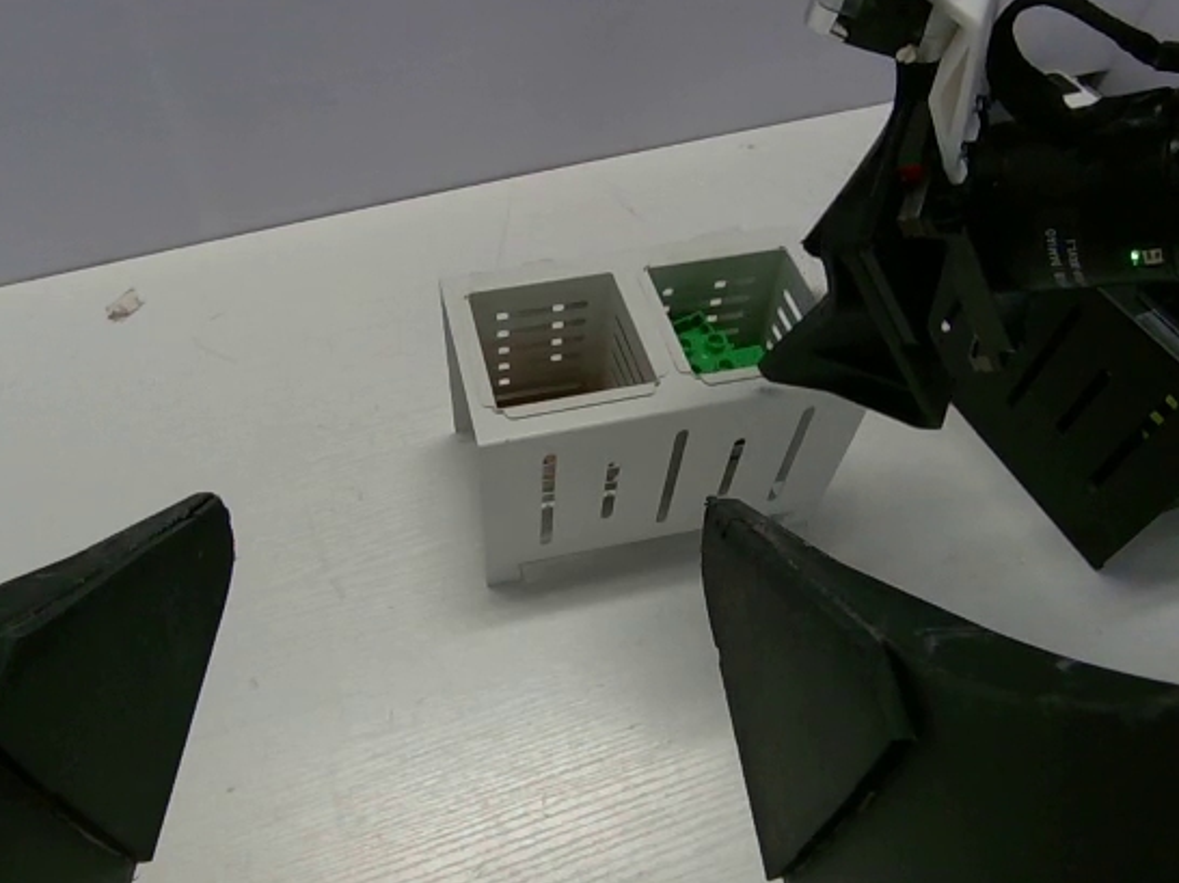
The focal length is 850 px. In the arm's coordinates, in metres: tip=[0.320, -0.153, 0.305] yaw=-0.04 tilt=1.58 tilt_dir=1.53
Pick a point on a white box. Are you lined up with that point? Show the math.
White box: pixel (599, 432)
Spot straight below the gripper: (483, 880)
Gap right in the image ≈ 0.050 m
Gap up in the image ≈ 0.151 m
Image right, in the arm's axes = (cos(yaw), sin(yaw)) = (cos(-0.04), sin(-0.04)) = (0.999, -0.040)
Image up, in the arm's axes = (-sin(yaw), cos(yaw)) = (0.040, 0.999)
Move = gap right * image right + gap up * image up = 0.050 * (0.999, -0.040) + 0.151 * (0.040, 0.999) = (0.056, 0.149) m
Target = tip + move = (0.320, -0.153) + (0.056, 0.149) = (0.376, -0.004) m
Distance to move = sqrt(0.056^2 + 0.149^2) = 0.159 m
Lined up (within 0.02 m)? 0.159 >= 0.02, so no
